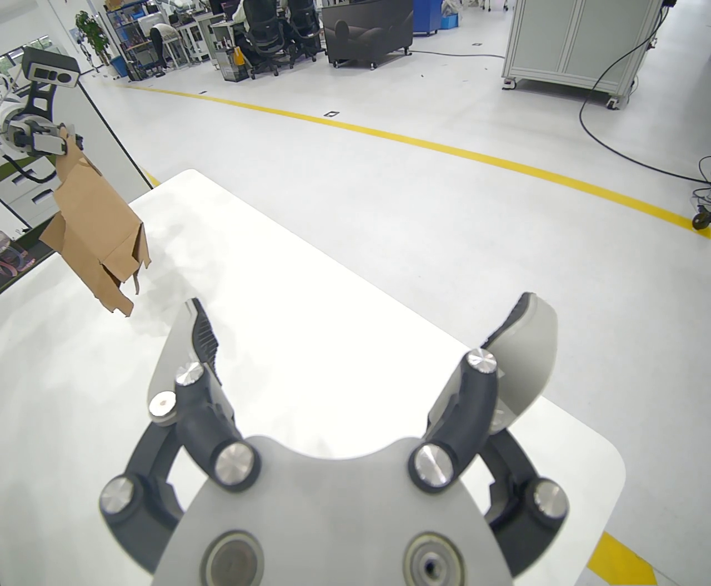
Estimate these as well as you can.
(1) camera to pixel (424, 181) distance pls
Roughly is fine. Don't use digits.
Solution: One hundred fifty-six centimetres.
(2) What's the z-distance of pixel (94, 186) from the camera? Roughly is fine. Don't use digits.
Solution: Thirty-one centimetres.
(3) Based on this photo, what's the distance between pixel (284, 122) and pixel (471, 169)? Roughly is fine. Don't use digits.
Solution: One hundred sixty-eight centimetres.
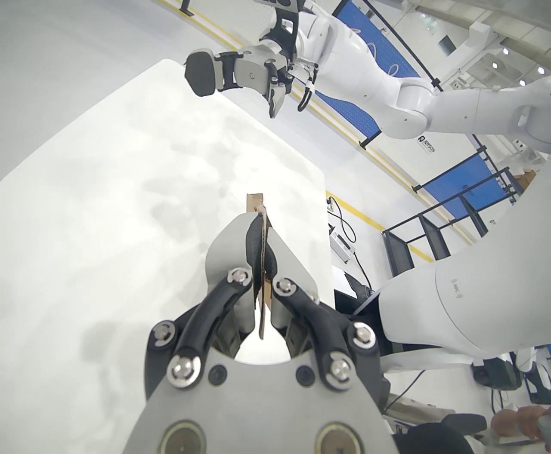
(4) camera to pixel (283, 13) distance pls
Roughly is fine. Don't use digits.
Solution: Twenty-seven centimetres.
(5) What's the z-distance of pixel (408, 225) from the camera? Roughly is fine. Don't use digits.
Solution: Two hundred fifty-three centimetres.
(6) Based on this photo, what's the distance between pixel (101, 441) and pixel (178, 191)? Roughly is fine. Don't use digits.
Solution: Thirty-four centimetres.
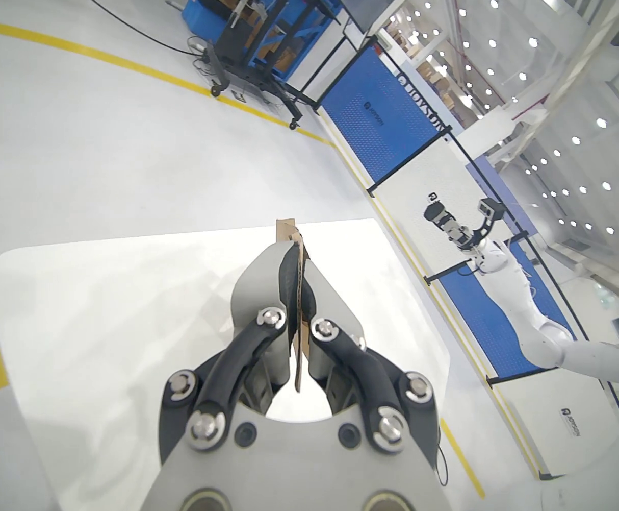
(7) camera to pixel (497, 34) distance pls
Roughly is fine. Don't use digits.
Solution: Four hundred ten centimetres.
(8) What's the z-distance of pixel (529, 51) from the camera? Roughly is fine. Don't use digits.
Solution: Three hundred eighty-six centimetres.
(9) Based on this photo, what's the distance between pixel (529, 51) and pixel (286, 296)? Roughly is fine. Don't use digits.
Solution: Six hundred thirty centimetres.
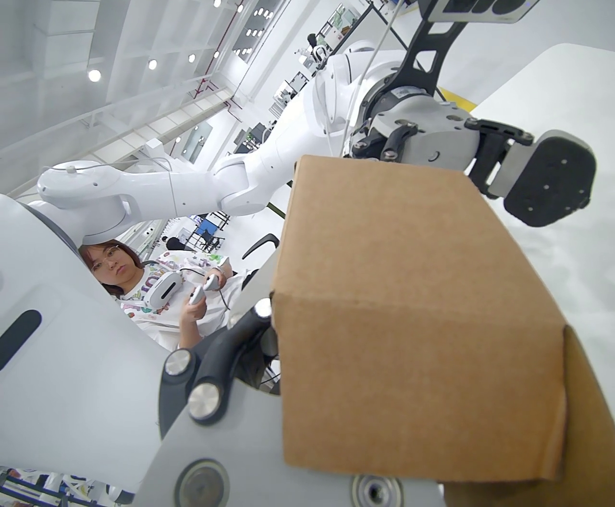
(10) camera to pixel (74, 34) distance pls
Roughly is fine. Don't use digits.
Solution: Three hundred seventeen centimetres.
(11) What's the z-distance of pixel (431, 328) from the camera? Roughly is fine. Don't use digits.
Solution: Five centimetres.
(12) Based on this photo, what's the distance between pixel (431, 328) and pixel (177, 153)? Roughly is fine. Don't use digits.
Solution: Seven hundred forty-two centimetres.
